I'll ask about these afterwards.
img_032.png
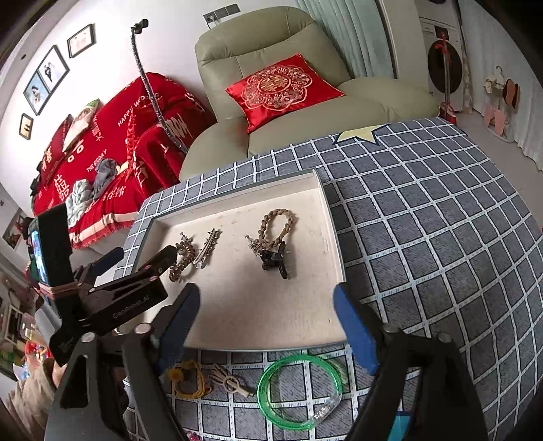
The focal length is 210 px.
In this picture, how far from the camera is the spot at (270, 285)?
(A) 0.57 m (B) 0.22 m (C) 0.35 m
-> (B) 0.22 m
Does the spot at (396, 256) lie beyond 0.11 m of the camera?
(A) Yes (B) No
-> (A) Yes
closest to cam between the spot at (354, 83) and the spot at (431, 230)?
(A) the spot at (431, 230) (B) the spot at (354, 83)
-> (A) the spot at (431, 230)
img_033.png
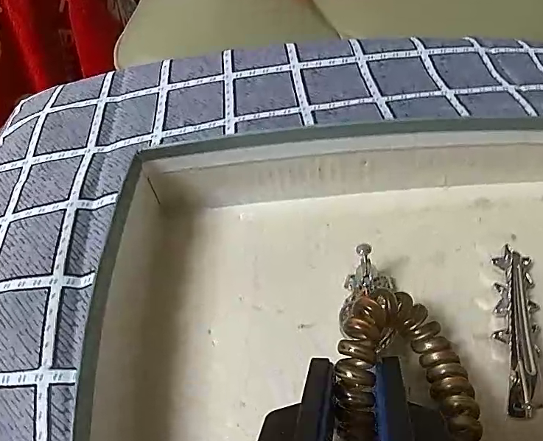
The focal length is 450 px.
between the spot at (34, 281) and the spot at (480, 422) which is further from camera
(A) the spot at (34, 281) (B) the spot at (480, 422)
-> (A) the spot at (34, 281)
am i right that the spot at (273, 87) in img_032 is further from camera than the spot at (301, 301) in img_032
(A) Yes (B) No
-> (A) Yes
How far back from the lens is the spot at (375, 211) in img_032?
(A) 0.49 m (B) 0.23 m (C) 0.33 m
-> (B) 0.23 m
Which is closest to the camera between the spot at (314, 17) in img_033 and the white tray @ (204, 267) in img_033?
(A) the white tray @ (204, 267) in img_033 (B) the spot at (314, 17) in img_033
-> (A) the white tray @ (204, 267) in img_033
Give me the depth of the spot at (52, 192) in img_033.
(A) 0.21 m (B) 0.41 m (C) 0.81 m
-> (A) 0.21 m
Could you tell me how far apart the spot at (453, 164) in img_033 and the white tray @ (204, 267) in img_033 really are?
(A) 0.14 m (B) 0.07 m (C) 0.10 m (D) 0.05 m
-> (C) 0.10 m
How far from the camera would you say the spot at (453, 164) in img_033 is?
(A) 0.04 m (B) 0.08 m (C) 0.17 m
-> (C) 0.17 m
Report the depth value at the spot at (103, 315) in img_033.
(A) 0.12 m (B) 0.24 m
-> (A) 0.12 m
